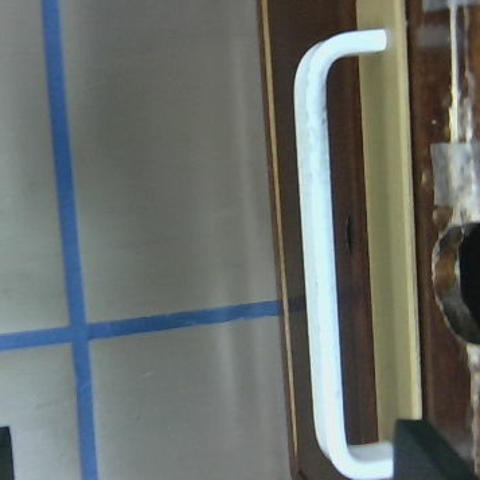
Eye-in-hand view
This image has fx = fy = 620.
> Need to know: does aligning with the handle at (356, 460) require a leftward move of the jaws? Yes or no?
no
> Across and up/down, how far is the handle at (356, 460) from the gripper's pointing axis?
right 6 cm, down 4 cm
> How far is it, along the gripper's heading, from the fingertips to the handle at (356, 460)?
about 7 cm
